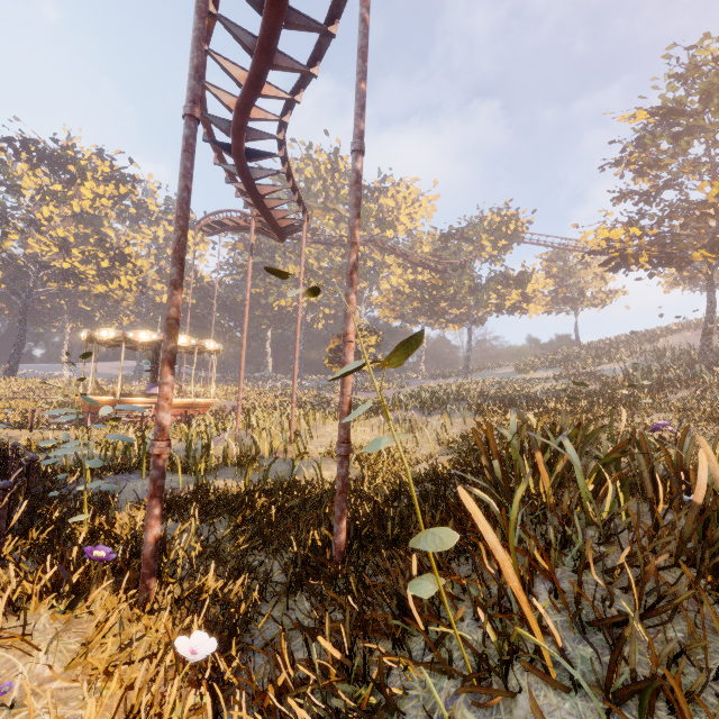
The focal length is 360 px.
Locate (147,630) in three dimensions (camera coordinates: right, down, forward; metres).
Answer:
(-2.08, 2.66, 3.53)

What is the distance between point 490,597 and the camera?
246cm

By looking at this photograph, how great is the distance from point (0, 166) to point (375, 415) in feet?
153

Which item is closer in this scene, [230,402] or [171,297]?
[171,297]

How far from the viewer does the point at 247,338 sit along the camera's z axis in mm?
65250

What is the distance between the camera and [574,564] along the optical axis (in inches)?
101

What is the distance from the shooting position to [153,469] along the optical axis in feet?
13.0

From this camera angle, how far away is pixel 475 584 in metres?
2.80

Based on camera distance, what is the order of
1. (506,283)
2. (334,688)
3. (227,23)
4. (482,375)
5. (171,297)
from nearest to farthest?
(334,688) → (171,297) → (227,23) → (506,283) → (482,375)

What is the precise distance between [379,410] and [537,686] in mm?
19045

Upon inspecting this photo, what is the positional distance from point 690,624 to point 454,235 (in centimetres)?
4404

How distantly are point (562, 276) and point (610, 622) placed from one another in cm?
5256

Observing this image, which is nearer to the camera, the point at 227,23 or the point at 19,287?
the point at 227,23

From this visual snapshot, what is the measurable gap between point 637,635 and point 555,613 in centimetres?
40

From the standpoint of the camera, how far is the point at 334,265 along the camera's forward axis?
53.0 m

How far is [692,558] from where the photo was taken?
7.71 feet

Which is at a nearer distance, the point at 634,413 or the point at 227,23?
the point at 227,23

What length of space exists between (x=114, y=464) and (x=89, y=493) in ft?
5.70

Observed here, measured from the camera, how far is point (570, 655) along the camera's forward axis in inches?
74.6

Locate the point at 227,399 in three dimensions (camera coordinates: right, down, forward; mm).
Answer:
(-11515, 3479, 31359)

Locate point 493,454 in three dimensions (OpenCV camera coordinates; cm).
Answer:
(138, 97, 369)

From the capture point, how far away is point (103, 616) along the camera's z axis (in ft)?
11.6

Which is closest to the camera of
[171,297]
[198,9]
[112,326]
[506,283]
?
[171,297]
